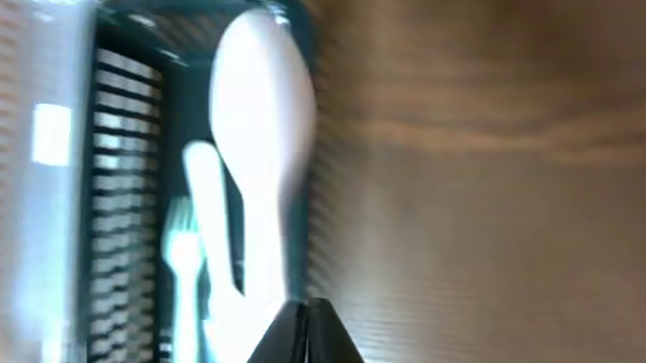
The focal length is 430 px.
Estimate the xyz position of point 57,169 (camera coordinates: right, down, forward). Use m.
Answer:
(-0.208, -0.009, 0.322)

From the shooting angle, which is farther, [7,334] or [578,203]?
[7,334]

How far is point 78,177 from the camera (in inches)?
8.87

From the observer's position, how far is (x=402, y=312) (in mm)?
299

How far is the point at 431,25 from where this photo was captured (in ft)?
0.956

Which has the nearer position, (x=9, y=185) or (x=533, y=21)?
(x=533, y=21)

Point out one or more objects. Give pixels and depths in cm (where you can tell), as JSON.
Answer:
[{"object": "spoon", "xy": [263, 113]}, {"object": "basket", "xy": [125, 205], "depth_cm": 26.5}]

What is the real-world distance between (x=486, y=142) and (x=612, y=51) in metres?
0.097

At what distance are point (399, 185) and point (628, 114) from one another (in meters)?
0.152

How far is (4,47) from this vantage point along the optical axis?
0.971 ft

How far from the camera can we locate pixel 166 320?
304mm

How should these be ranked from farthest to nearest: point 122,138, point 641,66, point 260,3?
point 641,66, point 122,138, point 260,3

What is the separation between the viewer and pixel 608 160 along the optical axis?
0.926ft

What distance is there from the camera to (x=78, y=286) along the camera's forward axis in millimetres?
231

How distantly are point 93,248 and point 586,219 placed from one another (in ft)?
1.010

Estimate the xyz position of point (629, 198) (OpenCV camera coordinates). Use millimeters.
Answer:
(198, 11, 282)

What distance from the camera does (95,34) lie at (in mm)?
229

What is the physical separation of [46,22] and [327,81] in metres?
0.226
